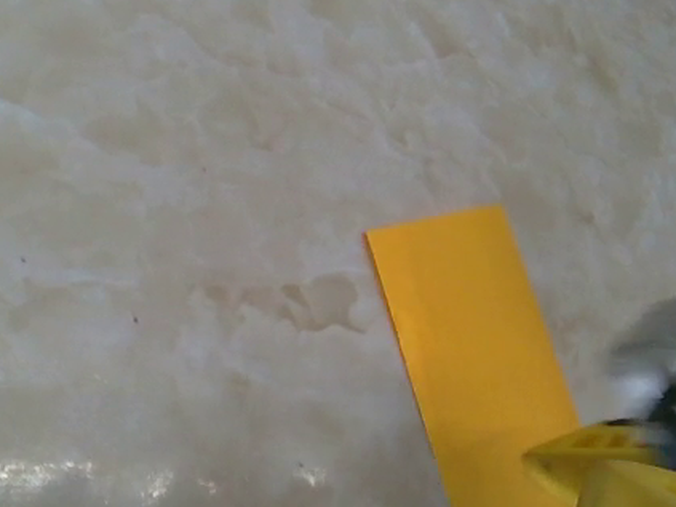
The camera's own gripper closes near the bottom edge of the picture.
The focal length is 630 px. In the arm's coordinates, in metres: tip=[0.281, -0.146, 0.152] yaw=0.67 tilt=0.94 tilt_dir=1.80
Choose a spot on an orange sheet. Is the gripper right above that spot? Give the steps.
Orange sheet: pixel (483, 367)
Going straight down, the gripper lands at: (52, 493)
Offset right in the picture ≈ 0.204 m
Offset up in the picture ≈ 0.062 m
Picture right, in the arm's axes = (cos(yaw), sin(yaw)) = (cos(0.67), sin(0.67)) = (0.784, 0.621)
Picture up, in the arm's axes = (-sin(yaw), cos(yaw)) = (-0.621, 0.784)
Move = offset right * picture right + offset up * picture up = 0.204 * (0.784, 0.621) + 0.062 * (-0.621, 0.784) = (0.121, 0.175) m
Goal = tip + move = (0.281, -0.146) + (0.121, 0.175) = (0.402, 0.029) m
Length of the move = sqrt(0.121^2 + 0.175^2) = 0.213 m
Lined up (within 0.02 m)? 0.213 >= 0.02, so no
